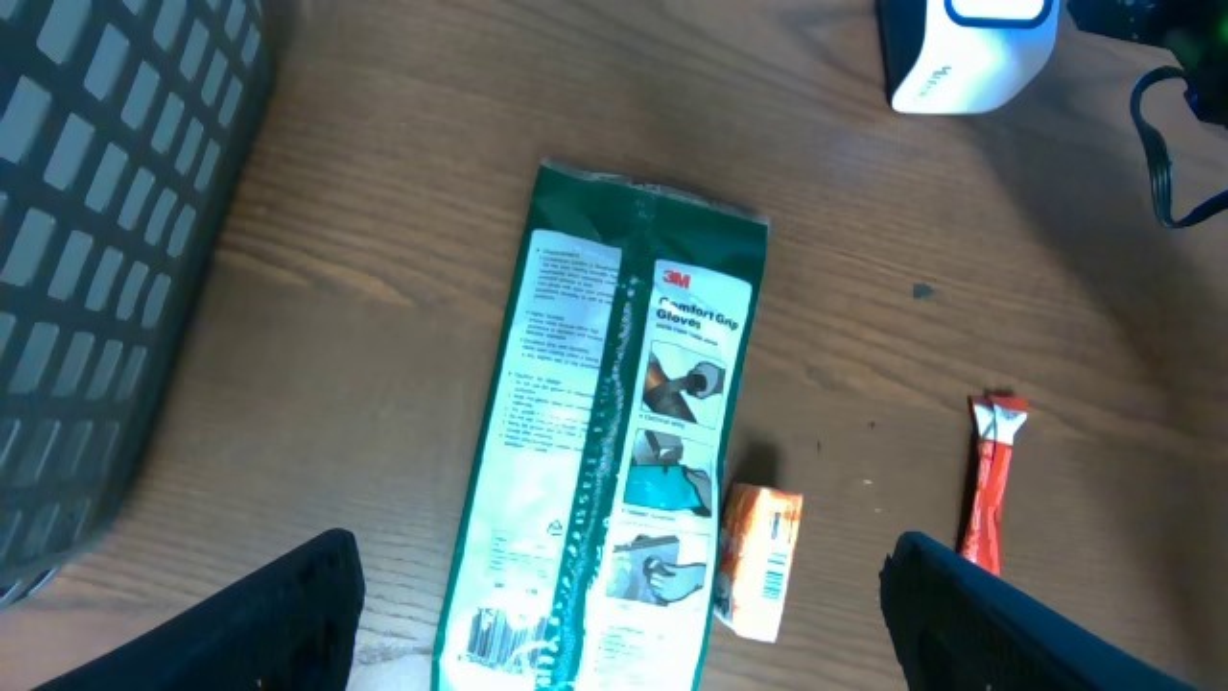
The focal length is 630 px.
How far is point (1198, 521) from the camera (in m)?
0.41
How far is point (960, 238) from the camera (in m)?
0.42
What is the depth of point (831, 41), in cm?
43.3
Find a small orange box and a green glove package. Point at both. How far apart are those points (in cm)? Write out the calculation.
Small orange box: at (760, 524), depth: about 32.1 cm
Green glove package: at (578, 603), depth: about 31.1 cm
Gap in the image plane: about 10.0 cm
Depth gap = 32.1 - 31.1 = 1.0 cm
Total distance = sqrt(gap in the image plane^2 + depth gap^2) = sqrt(10.0^2 + 1.0^2) = 10.0 cm
